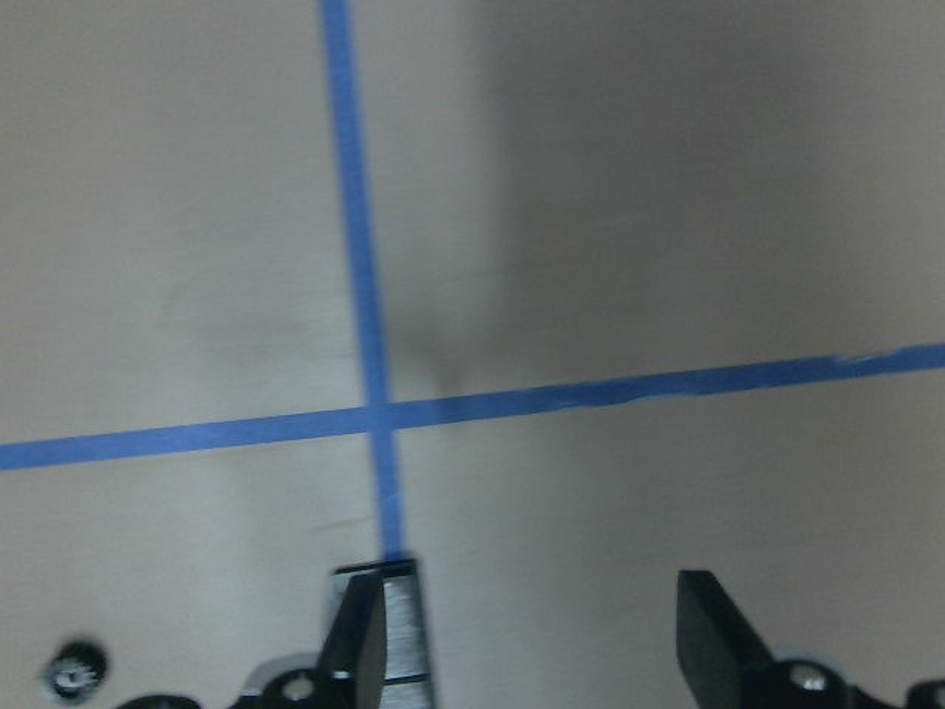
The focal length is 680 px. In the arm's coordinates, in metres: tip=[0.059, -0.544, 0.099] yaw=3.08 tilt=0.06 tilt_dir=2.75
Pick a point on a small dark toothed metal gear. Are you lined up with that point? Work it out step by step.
Small dark toothed metal gear: at (74, 675)
Going straight down, the gripper lands at: (495, 469)
Gap right in the image ≈ -0.167 m
Gap up in the image ≈ -0.076 m
Image right, in the arm's axes = (cos(yaw), sin(yaw)) = (cos(3.08), sin(3.08)) = (-0.998, 0.062)
Image up, in the arm's axes = (-sin(yaw), cos(yaw)) = (-0.062, -0.998)
Move = gap right * image right + gap up * image up = -0.167 * (-0.998, 0.062) + (-0.076) * (-0.062, -0.998) = (0.171, 0.065) m
New position = tip + move = (0.059, -0.544) + (0.171, 0.065) = (0.230, -0.479) m
Length of the move = sqrt(0.171^2 + 0.065^2) = 0.183 m
Lined up (within 0.02 m)? 0.183 >= 0.02, so no
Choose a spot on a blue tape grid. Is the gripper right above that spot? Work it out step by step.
Blue tape grid: at (375, 420)
Going straight down, the gripper lands at: (495, 469)
Gap right in the image ≈ -0.045 m
Gap up in the image ≈ 0.021 m
Image right, in the arm's axes = (cos(yaw), sin(yaw)) = (cos(3.08), sin(3.08)) = (-0.998, 0.062)
Image up, in the arm's axes = (-sin(yaw), cos(yaw)) = (-0.062, -0.998)
Move = gap right * image right + gap up * image up = -0.045 * (-0.998, 0.062) + 0.021 * (-0.062, -0.998) = (0.044, -0.024) m
New position = tip + move = (0.059, -0.544) + (0.044, -0.024) = (0.103, -0.568) m
Length of the move = sqrt(0.044^2 + (-0.024)^2) = 0.050 m
Lined up (within 0.02 m)? 0.050 >= 0.02, so no
